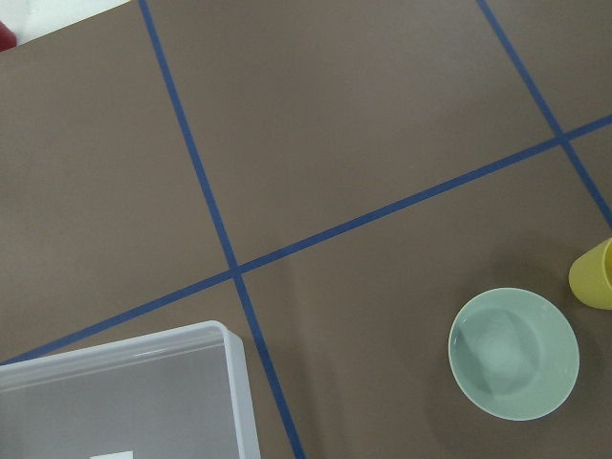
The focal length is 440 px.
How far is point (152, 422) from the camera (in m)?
0.461
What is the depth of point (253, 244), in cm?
49.9
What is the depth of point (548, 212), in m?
0.483
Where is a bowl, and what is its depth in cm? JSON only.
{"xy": [513, 346], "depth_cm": 45.4}
